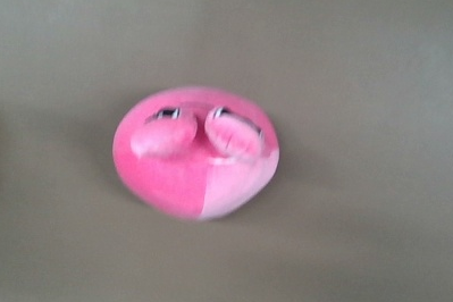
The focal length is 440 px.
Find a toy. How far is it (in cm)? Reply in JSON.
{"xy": [196, 166], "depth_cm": 41.6}
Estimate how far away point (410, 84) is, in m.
0.546
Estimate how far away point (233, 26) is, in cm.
53.9
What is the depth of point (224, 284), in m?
0.599
